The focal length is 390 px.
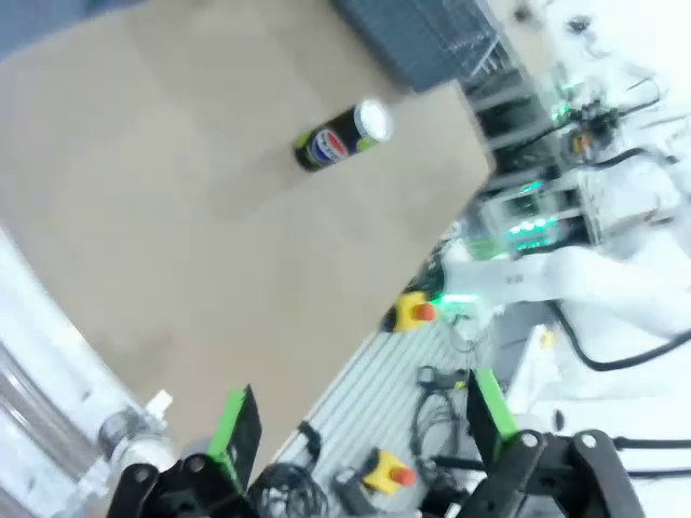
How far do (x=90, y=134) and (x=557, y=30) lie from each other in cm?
391.3

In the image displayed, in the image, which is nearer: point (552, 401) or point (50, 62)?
point (50, 62)

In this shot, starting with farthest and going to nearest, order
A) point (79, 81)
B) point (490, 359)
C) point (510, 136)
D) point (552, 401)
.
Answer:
point (510, 136) → point (490, 359) → point (552, 401) → point (79, 81)

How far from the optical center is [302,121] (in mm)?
547

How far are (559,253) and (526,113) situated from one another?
2181 mm

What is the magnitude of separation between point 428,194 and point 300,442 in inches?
20.91

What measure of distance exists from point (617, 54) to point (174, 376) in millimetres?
3919

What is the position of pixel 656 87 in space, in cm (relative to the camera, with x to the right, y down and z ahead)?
(268.0, -169.2, 239.6)

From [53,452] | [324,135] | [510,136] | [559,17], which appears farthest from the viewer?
[559,17]

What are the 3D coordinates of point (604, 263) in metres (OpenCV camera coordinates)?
(0.501, -0.031, 0.671)

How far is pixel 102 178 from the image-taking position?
0.350m

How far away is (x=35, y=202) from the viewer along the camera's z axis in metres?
0.297

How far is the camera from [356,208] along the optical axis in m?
0.609

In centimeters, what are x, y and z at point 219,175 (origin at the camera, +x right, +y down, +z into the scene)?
(-16.5, -12.8, 45.0)

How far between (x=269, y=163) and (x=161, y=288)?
0.222 metres

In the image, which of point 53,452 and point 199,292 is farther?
point 199,292

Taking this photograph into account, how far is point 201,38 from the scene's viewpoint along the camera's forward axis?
43.5cm

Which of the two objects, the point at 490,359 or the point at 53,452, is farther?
the point at 490,359

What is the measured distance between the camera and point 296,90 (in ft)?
1.781

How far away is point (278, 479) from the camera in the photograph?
1.923 feet

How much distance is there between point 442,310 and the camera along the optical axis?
38.16 inches

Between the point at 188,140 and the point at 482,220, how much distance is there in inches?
114.94

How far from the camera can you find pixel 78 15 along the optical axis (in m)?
0.312
